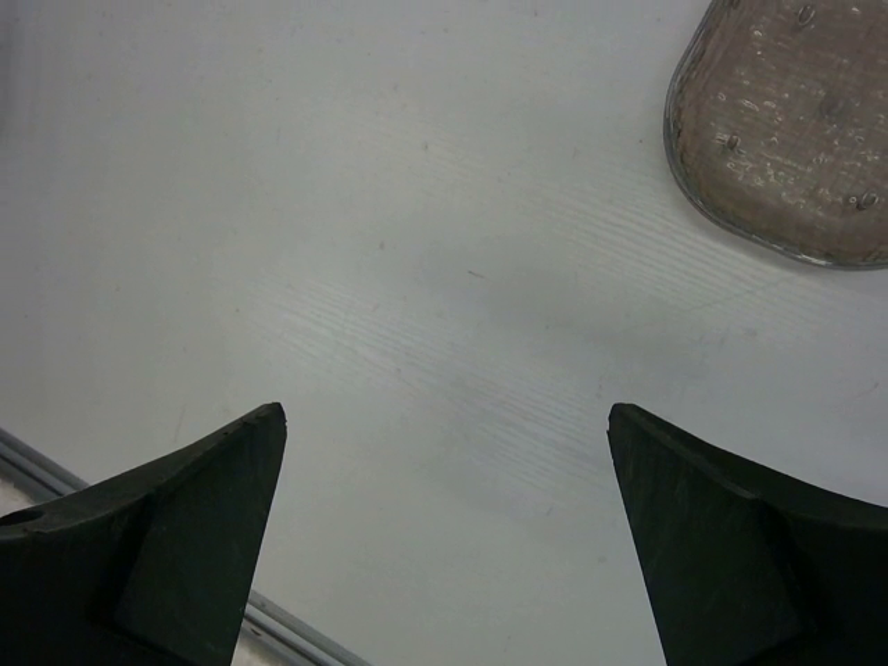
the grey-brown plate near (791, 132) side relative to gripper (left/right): right
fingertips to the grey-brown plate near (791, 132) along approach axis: 157 mm
